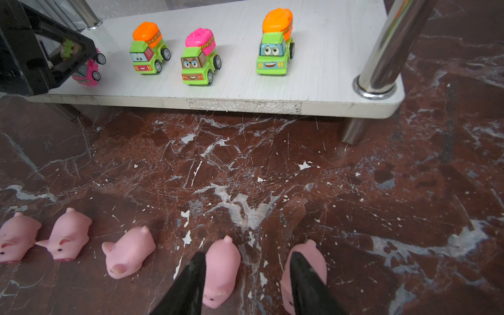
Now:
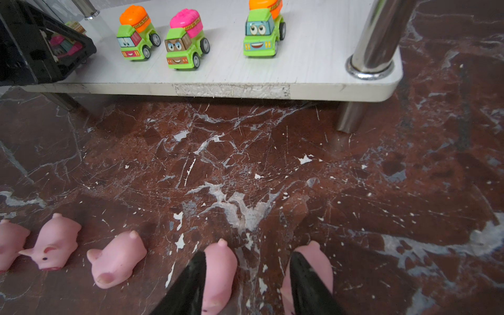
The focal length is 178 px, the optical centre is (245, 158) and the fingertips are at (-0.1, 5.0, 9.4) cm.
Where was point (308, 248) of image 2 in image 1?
[305, 246]
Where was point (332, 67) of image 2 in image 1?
[340, 86]
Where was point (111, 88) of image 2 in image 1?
[123, 101]
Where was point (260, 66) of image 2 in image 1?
[272, 83]
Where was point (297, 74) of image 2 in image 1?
[308, 93]
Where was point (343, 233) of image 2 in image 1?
[337, 234]
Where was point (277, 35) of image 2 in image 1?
[288, 55]
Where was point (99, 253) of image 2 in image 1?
[113, 246]
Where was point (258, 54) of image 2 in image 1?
[271, 72]
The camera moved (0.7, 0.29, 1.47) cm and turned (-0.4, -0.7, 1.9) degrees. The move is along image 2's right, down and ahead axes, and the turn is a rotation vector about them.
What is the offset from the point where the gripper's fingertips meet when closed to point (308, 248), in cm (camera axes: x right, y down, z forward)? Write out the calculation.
In image 1: (305, 246)
Lens distortion: small
With the camera's turn undone = (305, 246) rotated by (0.4, 0.7, -1.9) degrees = (310, 243)
Disparity in y = 243 - 248 = -5 px, too small to triangulate
Estimated depth ≈ 12.5 cm
Right of the camera ≈ 4.4 cm
Down from the camera ≈ 5.9 cm
Offset = (right, down, depth) - fingertips = (4.4, 5.9, 12.5) - (-0.1, 5.0, 9.4) = (4.5, 0.9, 3.1) cm
Would closing now pinch that exact spot? no
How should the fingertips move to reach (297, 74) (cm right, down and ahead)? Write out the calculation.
In image 1: (308, 93)
Lens distortion: small, but non-square pixels can throw off triangulation
Estimated depth ≈ 14.4 cm
Right of the camera ≈ 4.2 cm
Down from the camera ≈ -6.4 cm
Offset = (right, down, depth) - fingertips = (4.2, -6.4, 14.4) - (-0.1, 5.0, 9.4) = (4.3, -11.4, 5.0) cm
Would closing now pinch that exact spot? no
